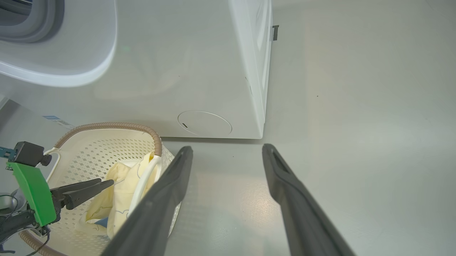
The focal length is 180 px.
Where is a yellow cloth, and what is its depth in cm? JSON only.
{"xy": [119, 199], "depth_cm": 30.3}
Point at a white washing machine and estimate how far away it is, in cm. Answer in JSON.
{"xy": [155, 64], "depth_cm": 21.5}
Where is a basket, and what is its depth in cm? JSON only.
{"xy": [100, 144], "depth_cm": 39.8}
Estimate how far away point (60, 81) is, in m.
0.30
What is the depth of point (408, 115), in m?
0.32
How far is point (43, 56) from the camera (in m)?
0.27
